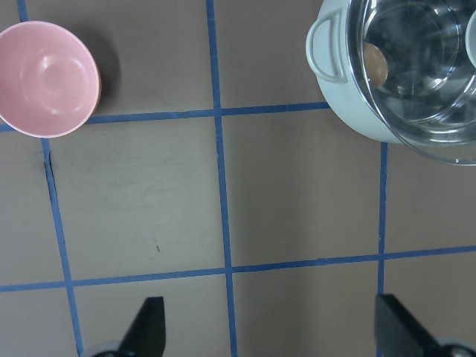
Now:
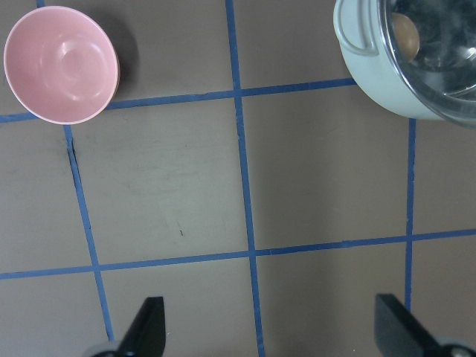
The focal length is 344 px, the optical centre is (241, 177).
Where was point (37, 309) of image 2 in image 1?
[5, 326]
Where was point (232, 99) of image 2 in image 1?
[212, 117]
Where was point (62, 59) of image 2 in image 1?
[42, 72]
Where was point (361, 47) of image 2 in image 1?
[332, 74]
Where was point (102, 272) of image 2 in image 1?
[74, 288]
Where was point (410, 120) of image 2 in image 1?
[382, 144]
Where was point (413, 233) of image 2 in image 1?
[385, 251]
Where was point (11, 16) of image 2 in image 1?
out of view
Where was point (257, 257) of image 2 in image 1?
[234, 274]
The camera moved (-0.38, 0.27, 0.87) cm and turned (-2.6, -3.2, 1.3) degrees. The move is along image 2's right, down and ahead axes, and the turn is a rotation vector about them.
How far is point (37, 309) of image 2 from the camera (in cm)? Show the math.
In image 1: (5, 326)
Lens distortion: small
With the camera's turn undone = (5, 326) rotated by (2.6, 3.2, -1.3) degrees = (39, 308)
Disparity in x = 39 − 37 = 2 px, too small to triangulate
Depth by eye ≈ 54.3 cm
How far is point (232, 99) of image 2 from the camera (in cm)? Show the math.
In image 1: (212, 117)
Lens distortion: small
With the camera's turn undone = (212, 117) rotated by (2.6, 3.2, -1.3) degrees = (230, 101)
Disparity in x = 230 − 232 = -2 px, too small to triangulate
Depth by eye ≈ 46.9 cm
